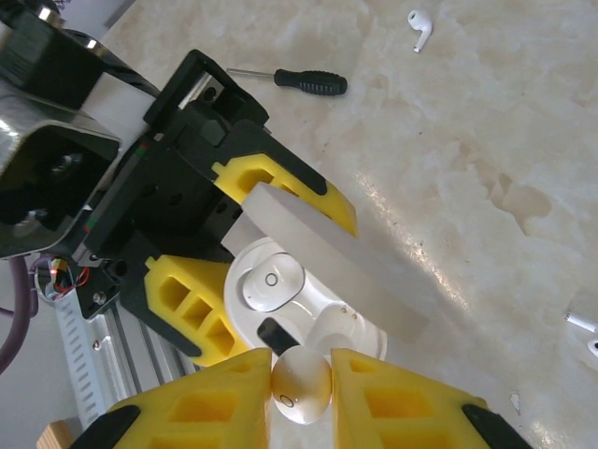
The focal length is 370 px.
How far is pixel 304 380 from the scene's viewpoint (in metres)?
0.086

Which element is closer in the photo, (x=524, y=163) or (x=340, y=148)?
(x=524, y=163)

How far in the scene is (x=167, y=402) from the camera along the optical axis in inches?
2.57

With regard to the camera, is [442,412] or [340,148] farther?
[340,148]

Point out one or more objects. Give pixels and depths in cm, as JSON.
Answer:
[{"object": "black-handled screwdriver", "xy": [290, 81], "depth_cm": 34.0}, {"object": "loose stemmed earbud", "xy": [421, 30], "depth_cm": 30.1}]

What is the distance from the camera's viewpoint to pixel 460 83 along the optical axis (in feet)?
0.929

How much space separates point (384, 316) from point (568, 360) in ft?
0.656

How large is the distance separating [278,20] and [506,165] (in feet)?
0.885

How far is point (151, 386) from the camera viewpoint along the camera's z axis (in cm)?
34.8

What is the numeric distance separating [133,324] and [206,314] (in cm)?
28.7

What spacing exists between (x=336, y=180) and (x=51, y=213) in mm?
238

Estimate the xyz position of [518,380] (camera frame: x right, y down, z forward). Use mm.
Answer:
(137, 95, 227)

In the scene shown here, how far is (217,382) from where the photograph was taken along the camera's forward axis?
73 millimetres

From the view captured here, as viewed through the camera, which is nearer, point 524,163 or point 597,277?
point 597,277

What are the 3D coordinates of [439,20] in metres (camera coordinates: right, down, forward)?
(0.116, -0.173, 0.302)

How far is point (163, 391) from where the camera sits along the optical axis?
2.71 inches

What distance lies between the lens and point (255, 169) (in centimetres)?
12.6

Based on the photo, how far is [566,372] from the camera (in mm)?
218
